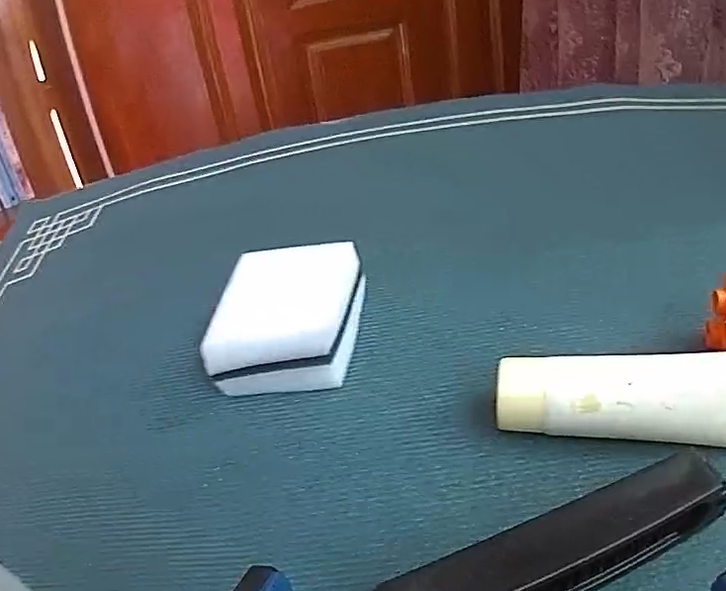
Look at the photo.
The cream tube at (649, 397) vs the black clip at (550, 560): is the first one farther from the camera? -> yes
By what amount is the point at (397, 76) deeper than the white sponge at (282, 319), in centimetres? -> 83.4 centimetres
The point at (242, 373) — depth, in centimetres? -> 21.3 centimetres
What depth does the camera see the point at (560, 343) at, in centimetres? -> 21.6 centimetres
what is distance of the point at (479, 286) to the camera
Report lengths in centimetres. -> 25.1 centimetres
